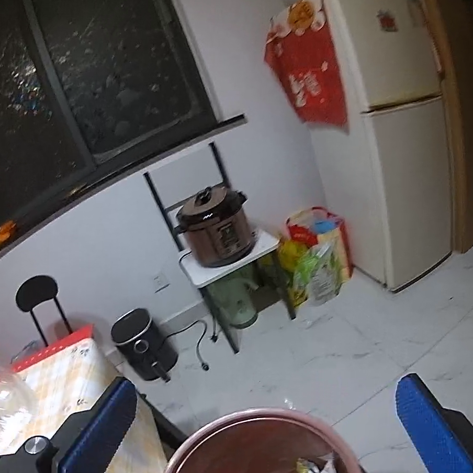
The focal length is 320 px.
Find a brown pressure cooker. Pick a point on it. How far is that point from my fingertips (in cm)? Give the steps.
Where the fingertips would meet: pixel (266, 374), depth ~ 12.9 cm
Brown pressure cooker: pixel (211, 219), depth ~ 116.3 cm
Forward = object depth - fingertip depth = 116.3 - 12.9 = 103.4 cm
Right of the fingertips ~ -19.2 cm
Down from the fingertips ~ -27.9 cm
Total distance = sqrt(forward**2 + right**2 + down**2) = sqrt(103.4**2 + (-19.2)**2 + (-27.9)**2) = 108.8 cm
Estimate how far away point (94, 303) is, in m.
1.479
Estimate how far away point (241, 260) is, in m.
1.284
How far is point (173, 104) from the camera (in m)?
1.374
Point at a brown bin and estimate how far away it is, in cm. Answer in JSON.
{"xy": [243, 446], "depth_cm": 42.7}
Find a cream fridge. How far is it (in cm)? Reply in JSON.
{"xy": [385, 177], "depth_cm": 112.8}
